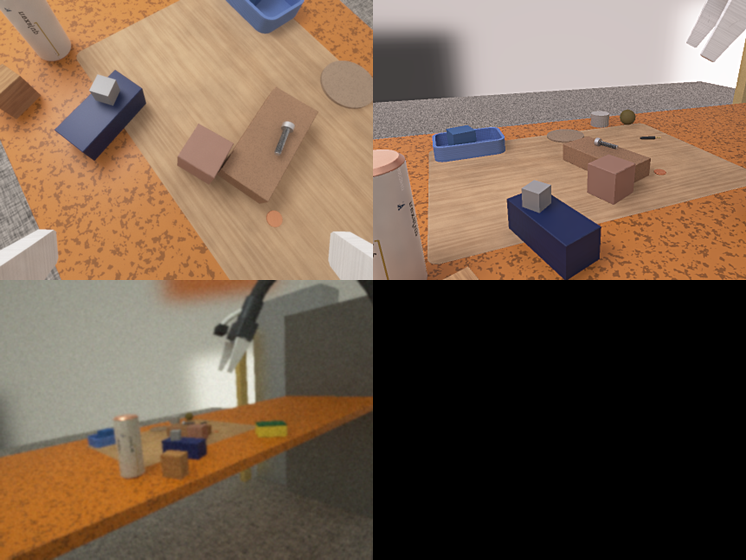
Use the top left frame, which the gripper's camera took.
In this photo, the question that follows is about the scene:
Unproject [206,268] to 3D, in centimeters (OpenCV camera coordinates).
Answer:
(2.4, 15.3, 27.9)

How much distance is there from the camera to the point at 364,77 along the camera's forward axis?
372mm

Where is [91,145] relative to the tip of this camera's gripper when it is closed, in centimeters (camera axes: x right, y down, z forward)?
(-11.7, -3.6, 18.9)

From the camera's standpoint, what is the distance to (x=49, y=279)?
0.922 m

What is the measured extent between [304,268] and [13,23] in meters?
0.470

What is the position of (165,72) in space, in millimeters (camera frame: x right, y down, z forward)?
(-33, -105, 366)

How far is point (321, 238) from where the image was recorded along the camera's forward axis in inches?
11.60

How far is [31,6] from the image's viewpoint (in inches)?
10.95

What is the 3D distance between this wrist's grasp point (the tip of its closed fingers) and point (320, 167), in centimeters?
29.5

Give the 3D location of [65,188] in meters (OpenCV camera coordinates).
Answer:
(-0.157, 0.062, 0.302)

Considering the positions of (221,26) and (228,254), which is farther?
(221,26)

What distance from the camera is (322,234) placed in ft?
0.971

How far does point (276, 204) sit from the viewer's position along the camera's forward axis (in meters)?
0.306

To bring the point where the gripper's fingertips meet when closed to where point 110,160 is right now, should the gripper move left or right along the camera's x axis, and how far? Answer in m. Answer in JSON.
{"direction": "left", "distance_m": 0.105}

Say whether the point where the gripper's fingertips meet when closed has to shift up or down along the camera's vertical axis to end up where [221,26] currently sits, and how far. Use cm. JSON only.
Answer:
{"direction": "up", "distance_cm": 23.6}

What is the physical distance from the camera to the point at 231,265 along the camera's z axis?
0.921 feet

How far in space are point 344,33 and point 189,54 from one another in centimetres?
27.4

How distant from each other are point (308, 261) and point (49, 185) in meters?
0.339

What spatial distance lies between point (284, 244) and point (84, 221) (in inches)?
9.86

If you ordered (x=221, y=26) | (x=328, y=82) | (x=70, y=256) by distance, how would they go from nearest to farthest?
(x=70, y=256)
(x=328, y=82)
(x=221, y=26)

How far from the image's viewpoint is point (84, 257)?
0.277 m

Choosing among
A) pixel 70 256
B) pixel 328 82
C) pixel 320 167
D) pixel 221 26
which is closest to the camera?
pixel 70 256

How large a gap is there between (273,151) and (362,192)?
0.465ft

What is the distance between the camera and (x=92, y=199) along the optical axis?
0.299m

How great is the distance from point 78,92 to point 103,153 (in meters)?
0.105

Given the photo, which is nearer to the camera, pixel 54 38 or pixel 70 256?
pixel 70 256

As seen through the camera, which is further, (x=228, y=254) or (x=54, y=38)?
(x=54, y=38)
